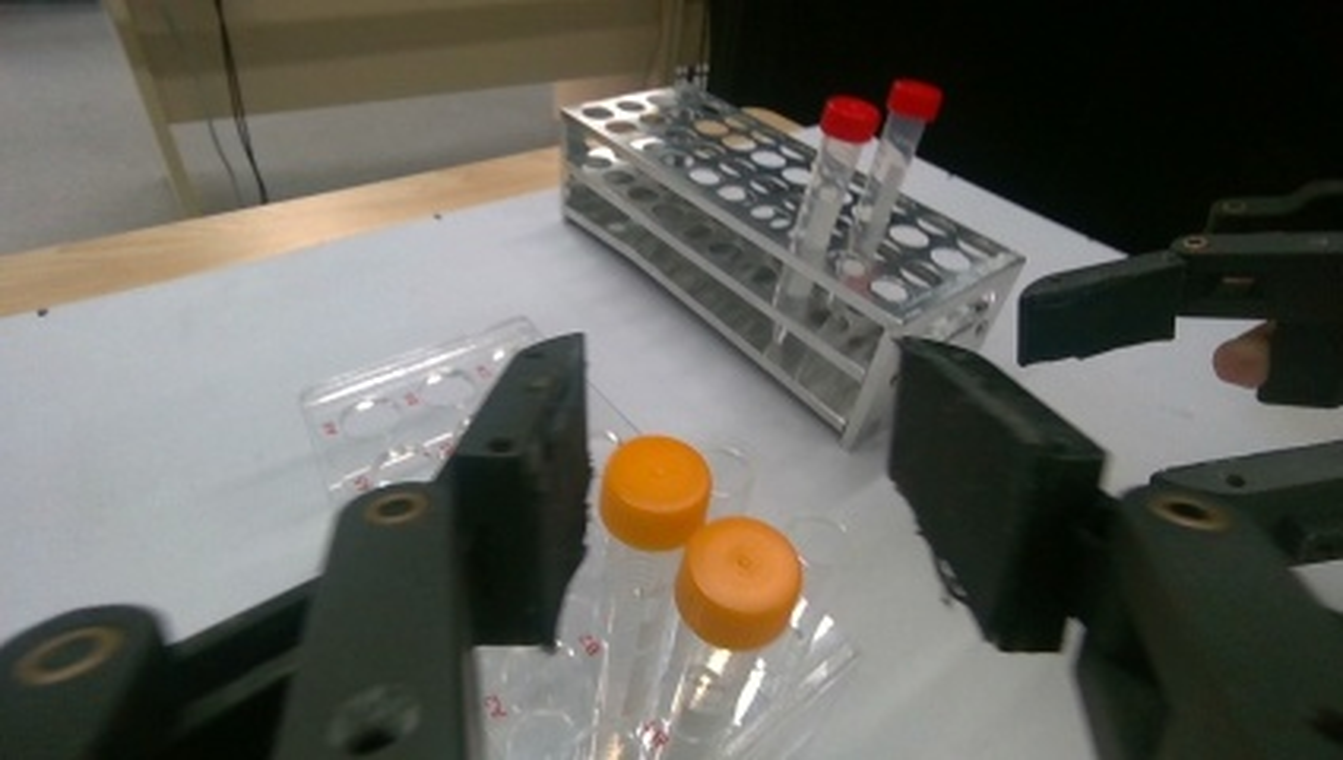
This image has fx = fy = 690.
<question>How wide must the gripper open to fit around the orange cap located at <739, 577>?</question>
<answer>I'd estimate 0.8 inches.</answer>
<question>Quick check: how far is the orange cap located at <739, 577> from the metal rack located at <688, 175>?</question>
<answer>Somewhere around 10.6 inches.</answer>
